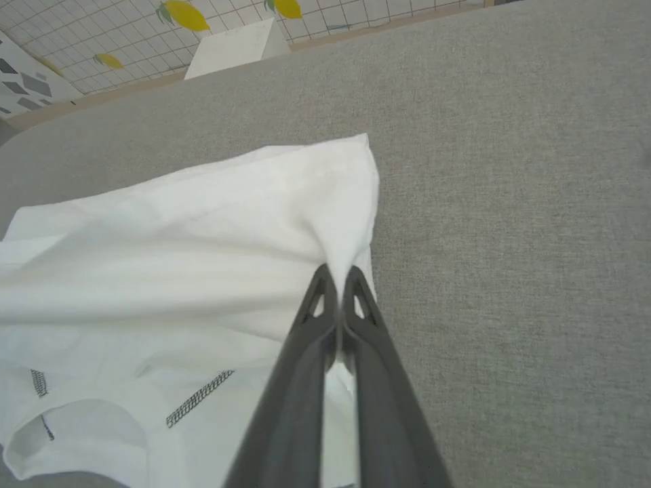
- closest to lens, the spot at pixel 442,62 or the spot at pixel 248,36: The spot at pixel 442,62
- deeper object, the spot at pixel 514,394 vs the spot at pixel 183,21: The spot at pixel 183,21
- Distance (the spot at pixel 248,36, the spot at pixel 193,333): 33 inches
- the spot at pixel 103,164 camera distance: 14 inches
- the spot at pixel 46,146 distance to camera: 17 inches
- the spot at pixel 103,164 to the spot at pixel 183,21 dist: 27 inches
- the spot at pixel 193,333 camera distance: 7 inches
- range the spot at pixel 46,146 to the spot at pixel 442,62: 20 inches
